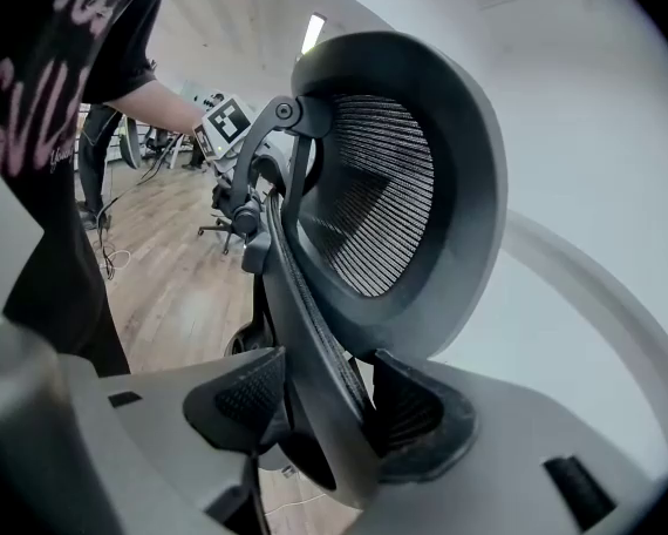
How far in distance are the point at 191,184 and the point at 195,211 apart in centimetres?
110.9

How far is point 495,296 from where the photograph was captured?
70.5 centimetres

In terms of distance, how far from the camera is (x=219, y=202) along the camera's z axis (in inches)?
56.80

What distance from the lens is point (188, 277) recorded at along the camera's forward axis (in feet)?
3.836

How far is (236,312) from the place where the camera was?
124.7 centimetres

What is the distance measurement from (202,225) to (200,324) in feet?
4.416

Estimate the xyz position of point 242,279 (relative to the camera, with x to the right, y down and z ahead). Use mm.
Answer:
(-854, 116, 1537)

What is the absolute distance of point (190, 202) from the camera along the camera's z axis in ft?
6.559

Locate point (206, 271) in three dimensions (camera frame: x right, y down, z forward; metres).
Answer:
(-1.101, 0.038, 1.344)

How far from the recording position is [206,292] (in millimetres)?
1197

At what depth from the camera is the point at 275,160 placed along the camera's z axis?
0.287 meters

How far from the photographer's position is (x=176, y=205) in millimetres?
1750

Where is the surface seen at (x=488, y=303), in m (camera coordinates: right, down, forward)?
(0.780, 0.183, 0.724)

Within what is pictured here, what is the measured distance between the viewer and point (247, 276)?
63.52 inches
